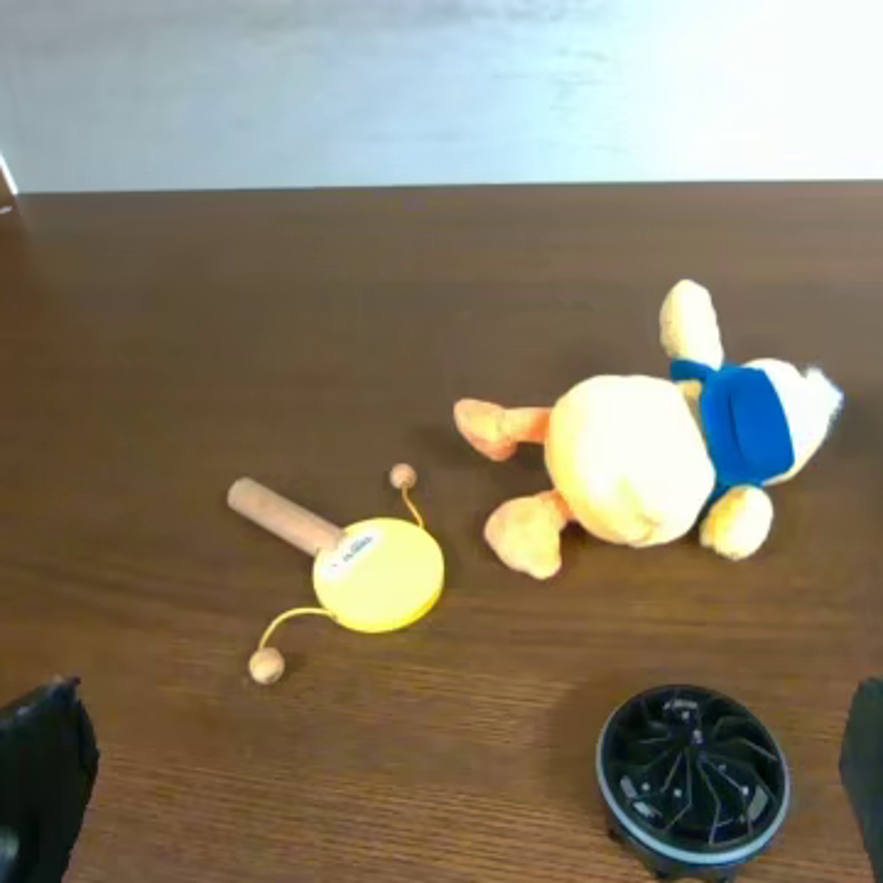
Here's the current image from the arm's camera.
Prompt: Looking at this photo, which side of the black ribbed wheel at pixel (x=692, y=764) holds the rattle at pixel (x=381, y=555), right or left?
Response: left

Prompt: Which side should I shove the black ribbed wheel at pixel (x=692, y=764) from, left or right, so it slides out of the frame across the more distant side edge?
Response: right

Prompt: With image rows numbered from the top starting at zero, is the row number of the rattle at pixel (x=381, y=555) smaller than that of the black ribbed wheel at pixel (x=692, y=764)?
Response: yes

